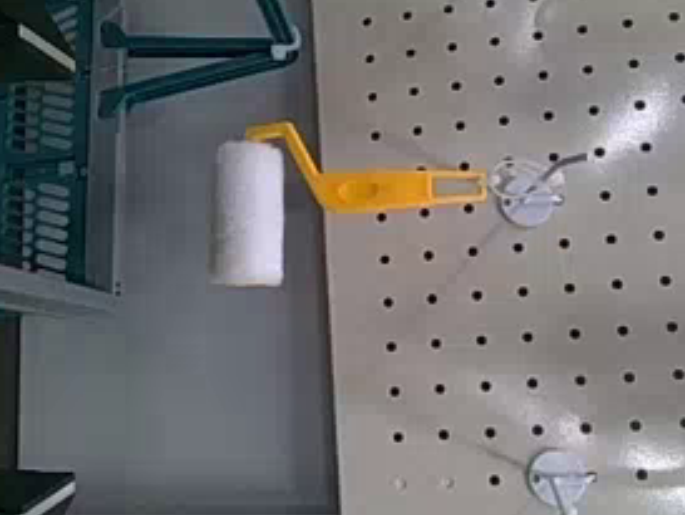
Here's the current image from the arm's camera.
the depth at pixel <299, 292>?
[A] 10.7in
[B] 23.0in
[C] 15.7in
[C]
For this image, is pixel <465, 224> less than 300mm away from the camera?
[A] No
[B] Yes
[A]
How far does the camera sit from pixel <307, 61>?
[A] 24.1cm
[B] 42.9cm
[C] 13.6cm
[B]
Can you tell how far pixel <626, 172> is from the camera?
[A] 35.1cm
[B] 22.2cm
[A]
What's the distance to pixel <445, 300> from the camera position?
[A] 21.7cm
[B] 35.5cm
[B]
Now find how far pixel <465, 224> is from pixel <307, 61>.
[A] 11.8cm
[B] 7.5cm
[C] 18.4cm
[C]
